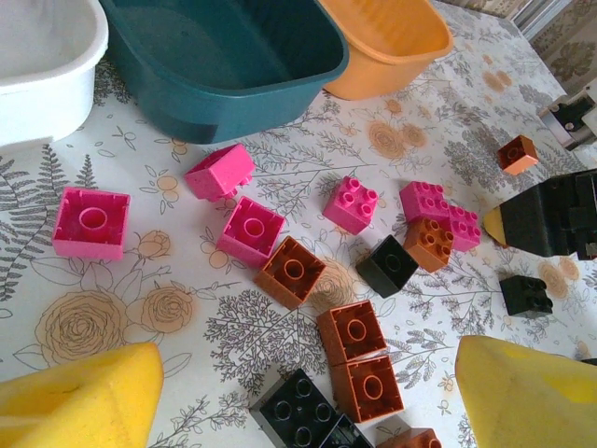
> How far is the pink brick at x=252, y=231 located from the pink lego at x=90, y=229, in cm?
8.9 centimetres
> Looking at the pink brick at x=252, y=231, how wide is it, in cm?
3.2 centimetres
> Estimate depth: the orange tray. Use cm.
41.5 centimetres
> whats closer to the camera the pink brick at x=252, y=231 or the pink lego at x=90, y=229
the pink lego
